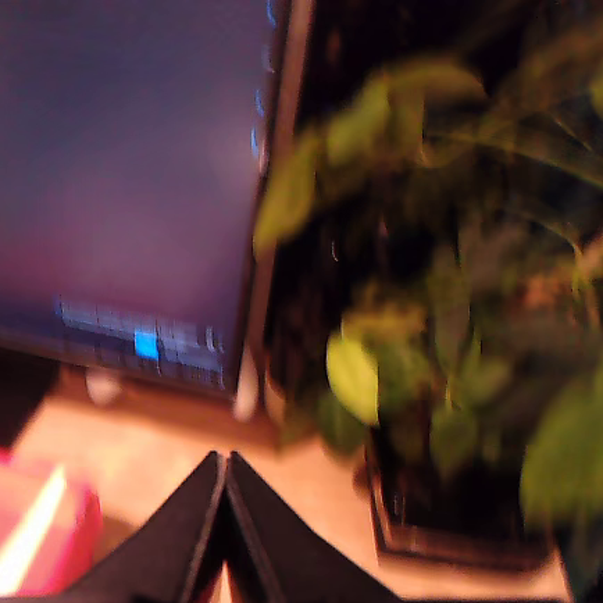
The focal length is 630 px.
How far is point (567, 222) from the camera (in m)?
0.344
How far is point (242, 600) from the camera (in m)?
0.105
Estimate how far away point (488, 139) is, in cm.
37.9
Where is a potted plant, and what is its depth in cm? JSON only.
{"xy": [488, 357], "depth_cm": 34.8}
